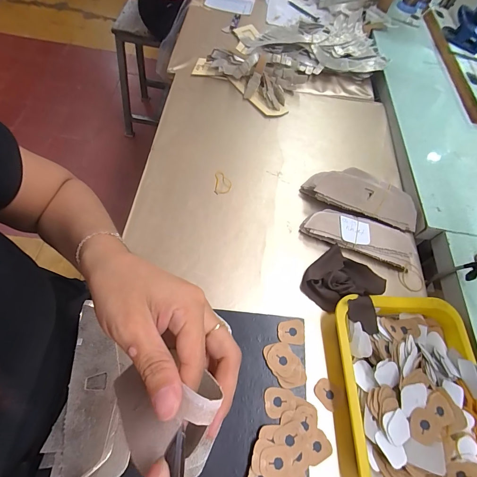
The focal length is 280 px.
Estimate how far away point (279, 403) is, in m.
0.354
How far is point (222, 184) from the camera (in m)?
0.536
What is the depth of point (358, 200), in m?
0.488
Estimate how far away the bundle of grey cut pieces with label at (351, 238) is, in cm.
49.8
